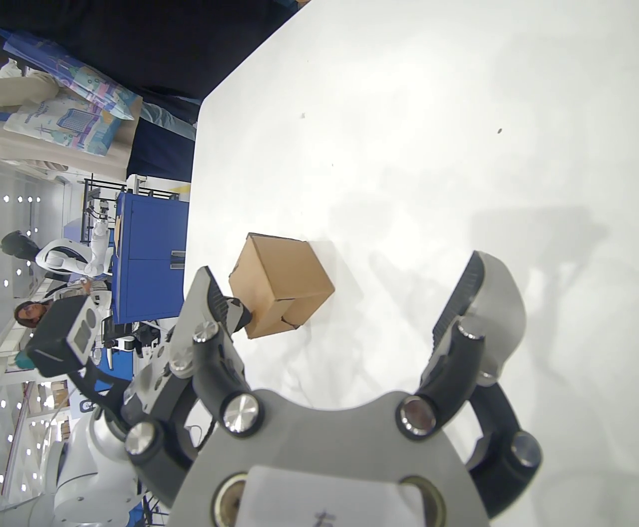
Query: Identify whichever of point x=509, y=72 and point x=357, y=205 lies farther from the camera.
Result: point x=357, y=205
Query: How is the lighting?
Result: Bright, with soft shadows
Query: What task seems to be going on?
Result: Robot arms handling a box
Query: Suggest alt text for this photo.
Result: A wrist camera view shows an open gripper over a white table, with a second gripper beside a cardboard box.
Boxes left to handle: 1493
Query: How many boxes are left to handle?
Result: There are 1493 boxes left to handle.
